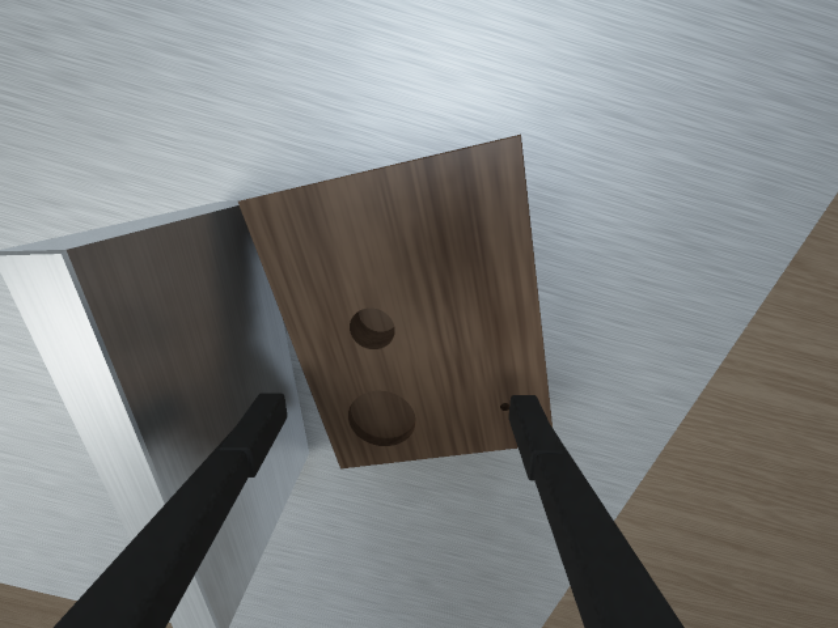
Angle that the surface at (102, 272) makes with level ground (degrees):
90
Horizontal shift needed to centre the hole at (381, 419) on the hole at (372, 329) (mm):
48
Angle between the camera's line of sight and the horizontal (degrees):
67
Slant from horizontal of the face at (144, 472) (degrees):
1
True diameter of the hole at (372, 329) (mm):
20
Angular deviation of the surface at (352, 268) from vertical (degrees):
90
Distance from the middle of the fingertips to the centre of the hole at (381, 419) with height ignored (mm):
33
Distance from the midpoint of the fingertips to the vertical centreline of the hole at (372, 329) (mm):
23
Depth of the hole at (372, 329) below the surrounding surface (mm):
19
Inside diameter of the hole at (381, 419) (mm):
33
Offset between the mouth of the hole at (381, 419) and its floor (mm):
6
